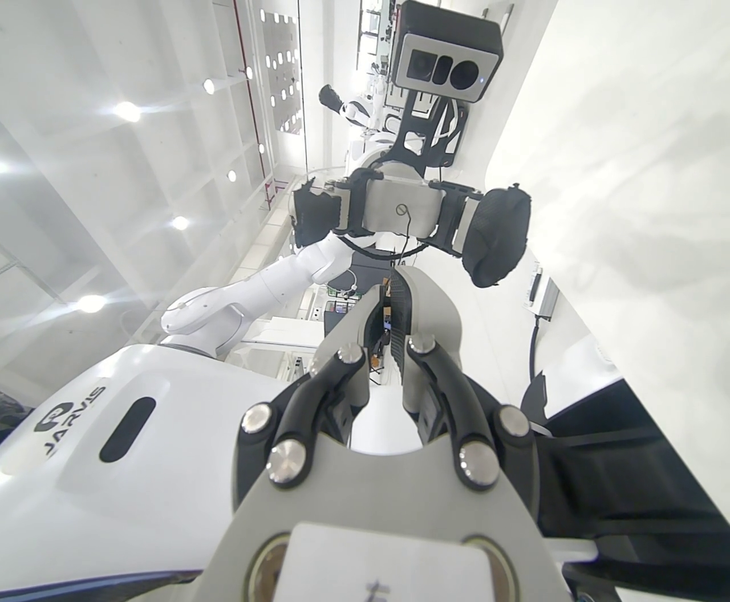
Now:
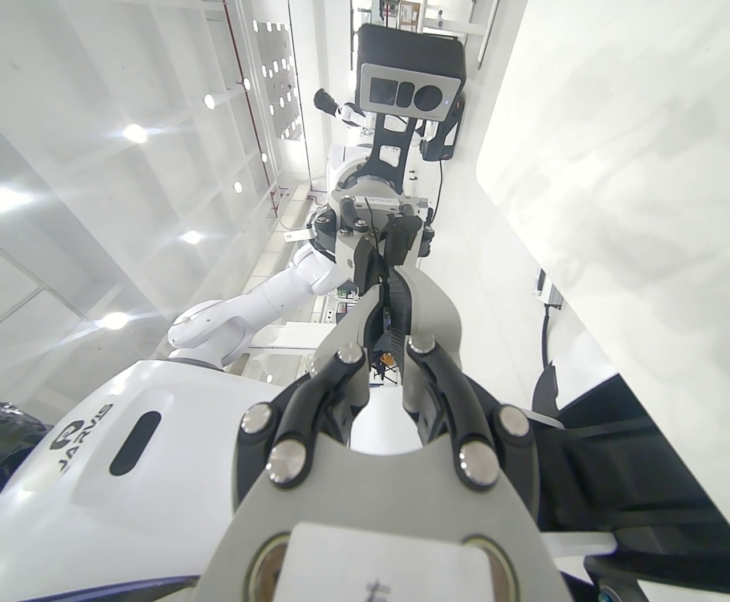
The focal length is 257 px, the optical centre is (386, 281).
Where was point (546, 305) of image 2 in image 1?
[537, 316]
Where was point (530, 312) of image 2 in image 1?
[520, 322]
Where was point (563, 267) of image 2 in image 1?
[574, 272]
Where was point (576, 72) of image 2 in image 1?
[598, 90]
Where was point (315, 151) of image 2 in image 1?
[314, 147]
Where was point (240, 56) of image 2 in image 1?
[245, 44]
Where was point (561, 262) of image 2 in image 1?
[571, 268]
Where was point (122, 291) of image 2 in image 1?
[101, 273]
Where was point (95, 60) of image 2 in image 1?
[94, 33]
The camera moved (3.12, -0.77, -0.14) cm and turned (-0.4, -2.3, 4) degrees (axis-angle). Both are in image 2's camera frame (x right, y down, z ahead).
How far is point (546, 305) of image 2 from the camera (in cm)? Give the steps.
Same point in image 1: (537, 316)
Lens distortion: small
Without the rotation = (537, 316) rotated by (0.4, 2.3, -4) degrees = (553, 304)
Shift in x = 553 - 546 = 7 px, too small to triangulate
Estimated depth ≈ 125.4 cm
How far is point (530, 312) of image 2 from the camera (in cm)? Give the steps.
Same point in image 1: (520, 322)
Lens distortion: small
Without the rotation = (520, 322) rotated by (0.4, 2.3, -4) degrees = (536, 311)
Shift in x = 536 - 530 = 6 px, too small to triangulate
Estimated depth ≈ 142.1 cm
